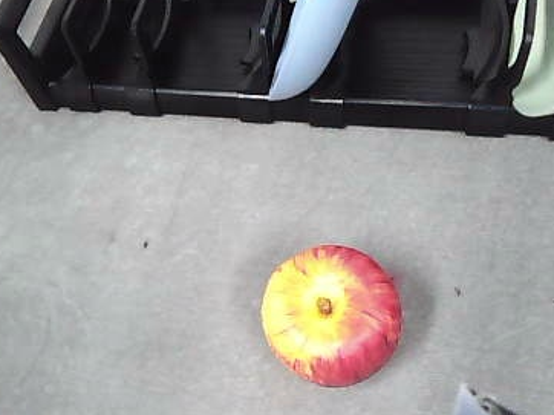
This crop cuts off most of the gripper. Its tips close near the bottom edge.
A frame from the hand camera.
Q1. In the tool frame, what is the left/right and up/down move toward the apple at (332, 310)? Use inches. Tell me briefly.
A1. Move 1.9 in right and 2.7 in down.

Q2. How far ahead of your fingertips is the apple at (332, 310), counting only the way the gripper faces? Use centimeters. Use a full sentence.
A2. The gripper's remaining advance to be level with the apple at (332, 310) is 19.5 cm.

